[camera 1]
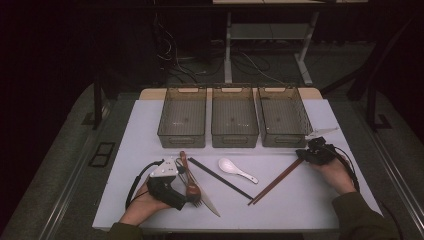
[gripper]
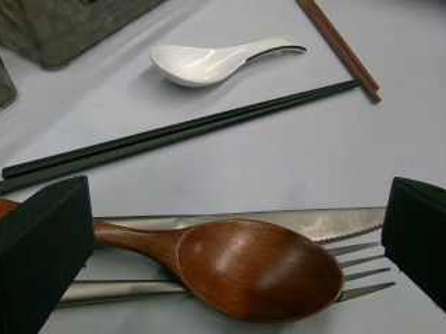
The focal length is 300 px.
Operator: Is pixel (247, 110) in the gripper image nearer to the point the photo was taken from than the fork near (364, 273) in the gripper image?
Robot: no
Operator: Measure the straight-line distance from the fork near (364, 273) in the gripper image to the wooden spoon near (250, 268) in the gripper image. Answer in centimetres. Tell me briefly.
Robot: Best guess: 5.9 cm.
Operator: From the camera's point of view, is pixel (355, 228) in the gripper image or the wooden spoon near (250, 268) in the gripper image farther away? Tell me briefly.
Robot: Pixel (355, 228) in the gripper image lies farther out.
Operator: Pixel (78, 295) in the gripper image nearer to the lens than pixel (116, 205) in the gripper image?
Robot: yes
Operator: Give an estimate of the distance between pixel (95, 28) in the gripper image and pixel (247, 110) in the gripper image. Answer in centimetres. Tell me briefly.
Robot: Roughly 12.3 cm in a straight line.
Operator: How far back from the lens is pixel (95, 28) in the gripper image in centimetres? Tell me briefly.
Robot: It's about 20.8 cm away.
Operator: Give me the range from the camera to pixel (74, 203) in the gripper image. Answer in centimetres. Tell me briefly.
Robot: About 7.7 cm.
